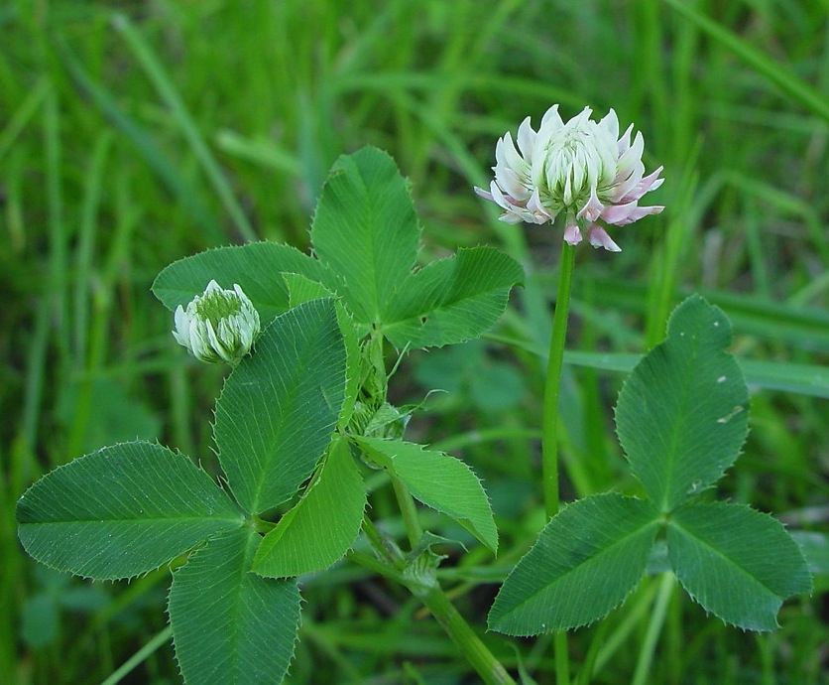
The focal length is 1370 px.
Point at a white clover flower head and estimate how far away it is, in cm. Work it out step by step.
Location: (572, 176)
Edges: (493, 168), (661, 184)
Span in pixels = sqrt((661 - 493)**2 + (184 - 168)**2) = 169 px
True span ~ 2.3 cm
Distance = focal length * true span / span in pixels = 1370 * 2.3 / 169 = 18.6 cm
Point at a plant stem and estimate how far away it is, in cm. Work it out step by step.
Location: (555, 383)
Edges: (547, 516), (565, 242)
Span in pixels = sqrt((565 - 547)**2 + (516 - 242)**2) = 275 px
True span ~ 3.9 cm
Distance = focal length * true span / span in pixels = 1370 * 3.9 / 275 = 19.4 cm
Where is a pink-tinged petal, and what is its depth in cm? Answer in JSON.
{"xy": [628, 213], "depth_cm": 18.4}
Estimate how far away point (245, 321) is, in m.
0.188
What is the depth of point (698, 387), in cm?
20.4
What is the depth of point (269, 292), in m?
0.214
